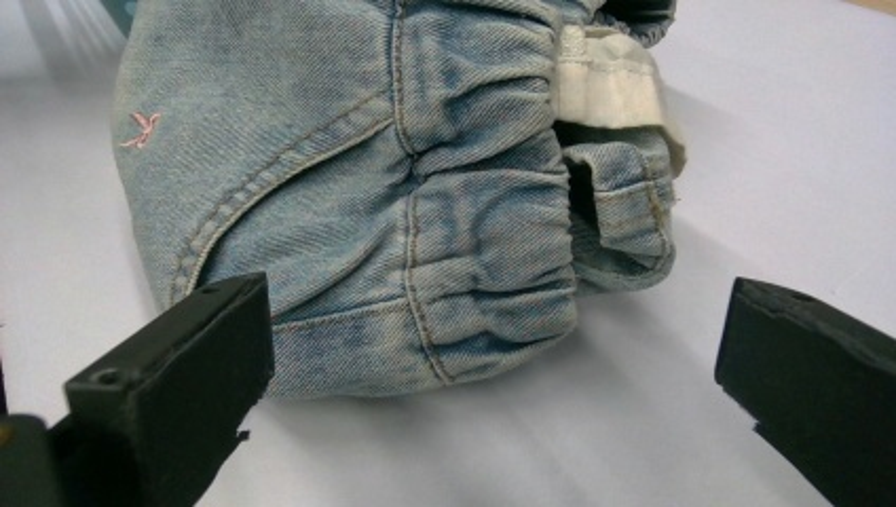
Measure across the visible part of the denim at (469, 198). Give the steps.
Actual size ≈ 17.2 cm
Endpoints: (129, 198), (673, 198)
Apparent size = 673 - 129 = 544 px
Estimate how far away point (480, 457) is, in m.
0.140
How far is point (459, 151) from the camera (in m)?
0.125
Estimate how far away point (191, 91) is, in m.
0.155
